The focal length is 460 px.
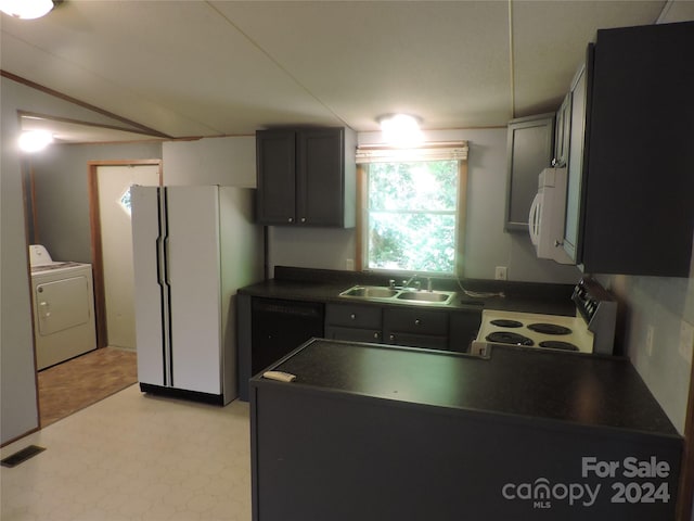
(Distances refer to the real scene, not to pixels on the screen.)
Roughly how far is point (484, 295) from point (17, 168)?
3.21 metres

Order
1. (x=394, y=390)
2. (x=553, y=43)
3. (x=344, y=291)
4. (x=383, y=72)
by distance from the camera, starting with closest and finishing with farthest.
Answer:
(x=394, y=390), (x=553, y=43), (x=383, y=72), (x=344, y=291)

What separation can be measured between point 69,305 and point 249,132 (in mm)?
2464

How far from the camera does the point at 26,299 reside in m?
2.98

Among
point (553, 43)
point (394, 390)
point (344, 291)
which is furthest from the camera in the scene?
point (344, 291)

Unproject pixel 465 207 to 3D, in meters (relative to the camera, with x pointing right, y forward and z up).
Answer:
(0.90, 3.48, 0.40)

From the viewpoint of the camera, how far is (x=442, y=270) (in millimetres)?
3621

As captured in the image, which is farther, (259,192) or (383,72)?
(259,192)

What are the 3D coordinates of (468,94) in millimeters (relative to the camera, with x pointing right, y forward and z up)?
(725, 2730, 983)

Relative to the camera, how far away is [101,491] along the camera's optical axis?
8.07ft

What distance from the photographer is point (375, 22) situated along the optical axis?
2.01m

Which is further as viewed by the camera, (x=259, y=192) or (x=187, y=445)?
(x=259, y=192)

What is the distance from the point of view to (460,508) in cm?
147

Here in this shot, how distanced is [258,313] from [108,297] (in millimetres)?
2284

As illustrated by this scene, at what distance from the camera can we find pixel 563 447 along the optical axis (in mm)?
1362

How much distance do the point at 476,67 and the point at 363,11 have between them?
74 cm

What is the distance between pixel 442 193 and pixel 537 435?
2433 millimetres

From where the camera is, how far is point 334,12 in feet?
6.45

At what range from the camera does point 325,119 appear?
337cm

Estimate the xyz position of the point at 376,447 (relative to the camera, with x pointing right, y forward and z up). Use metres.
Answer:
(0.10, 1.54, -0.63)

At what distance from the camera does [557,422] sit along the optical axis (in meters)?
1.34

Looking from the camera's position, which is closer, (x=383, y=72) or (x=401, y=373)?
(x=401, y=373)

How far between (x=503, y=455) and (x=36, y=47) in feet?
10.0
